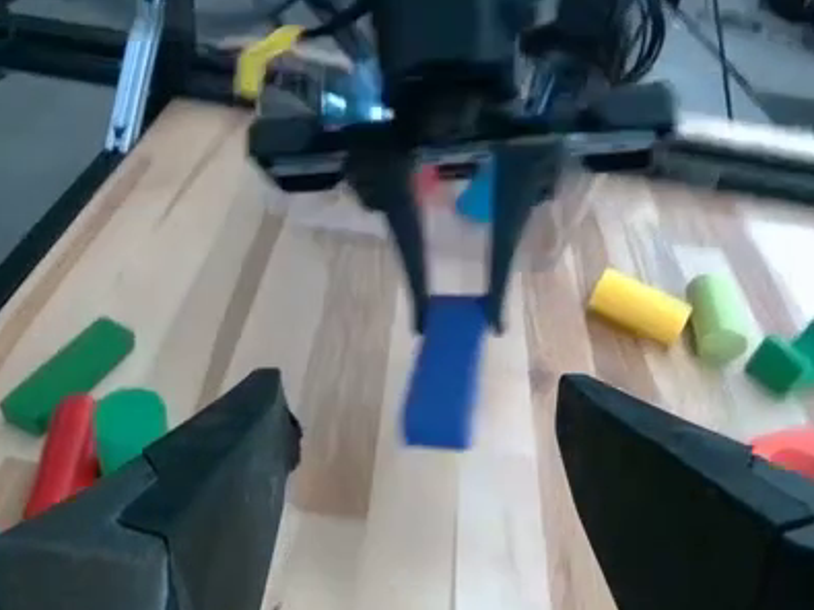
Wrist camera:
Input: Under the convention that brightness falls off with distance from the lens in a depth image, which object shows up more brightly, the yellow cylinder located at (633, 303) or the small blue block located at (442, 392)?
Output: The small blue block.
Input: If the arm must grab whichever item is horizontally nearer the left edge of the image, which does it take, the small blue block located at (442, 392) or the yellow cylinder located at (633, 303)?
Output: The small blue block.
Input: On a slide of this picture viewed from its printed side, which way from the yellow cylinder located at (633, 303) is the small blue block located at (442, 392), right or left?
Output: Left.
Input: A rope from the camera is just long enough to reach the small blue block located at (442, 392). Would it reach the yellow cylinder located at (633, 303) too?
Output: No.
